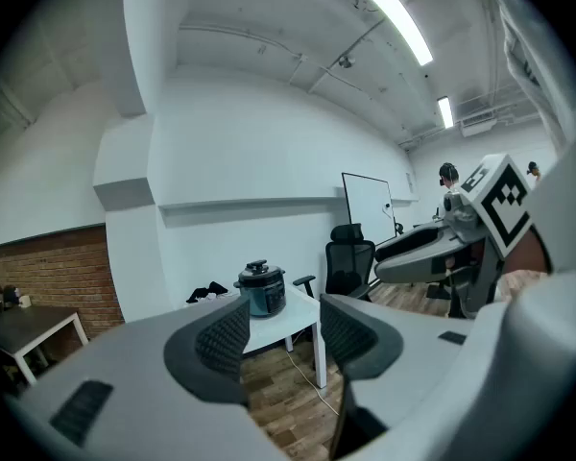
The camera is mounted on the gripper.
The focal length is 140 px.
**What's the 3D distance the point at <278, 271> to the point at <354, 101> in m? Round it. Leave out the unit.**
2.8

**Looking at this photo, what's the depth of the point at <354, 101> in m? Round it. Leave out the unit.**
1.8

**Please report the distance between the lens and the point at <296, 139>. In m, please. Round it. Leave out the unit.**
1.3

